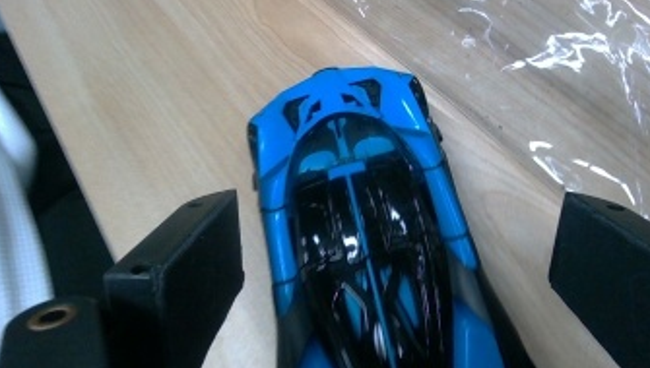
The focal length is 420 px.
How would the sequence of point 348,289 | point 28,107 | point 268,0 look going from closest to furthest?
point 348,289 < point 268,0 < point 28,107

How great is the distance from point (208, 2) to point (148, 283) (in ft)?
0.697

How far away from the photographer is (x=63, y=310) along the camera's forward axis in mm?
64

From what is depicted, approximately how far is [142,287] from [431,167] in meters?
0.096

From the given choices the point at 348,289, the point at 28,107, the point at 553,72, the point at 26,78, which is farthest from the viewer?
the point at 26,78

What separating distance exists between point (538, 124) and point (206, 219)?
134 millimetres

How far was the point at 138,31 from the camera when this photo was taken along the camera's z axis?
24.0cm

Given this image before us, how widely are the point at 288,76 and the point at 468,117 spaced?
8.5cm

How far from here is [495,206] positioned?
0.484 ft

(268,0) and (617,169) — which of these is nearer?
(617,169)

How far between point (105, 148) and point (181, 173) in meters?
0.045

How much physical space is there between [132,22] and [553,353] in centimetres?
25.8

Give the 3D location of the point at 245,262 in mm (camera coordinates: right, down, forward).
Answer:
(-29, 29, 159)

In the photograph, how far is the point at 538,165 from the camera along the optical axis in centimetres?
15.1

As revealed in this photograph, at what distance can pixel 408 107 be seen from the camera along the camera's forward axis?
148 millimetres

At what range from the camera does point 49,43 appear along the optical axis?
253 mm

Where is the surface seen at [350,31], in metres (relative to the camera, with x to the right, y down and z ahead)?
(0.012, -0.073, 0.205)

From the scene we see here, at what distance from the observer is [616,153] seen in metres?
0.147

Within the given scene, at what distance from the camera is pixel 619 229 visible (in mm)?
73

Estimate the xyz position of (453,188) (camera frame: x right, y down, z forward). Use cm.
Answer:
(4.1, 0.2, 13.2)

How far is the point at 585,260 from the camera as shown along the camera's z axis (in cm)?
8.2

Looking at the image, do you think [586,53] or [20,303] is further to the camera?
[20,303]

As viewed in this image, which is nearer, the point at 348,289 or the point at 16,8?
the point at 348,289
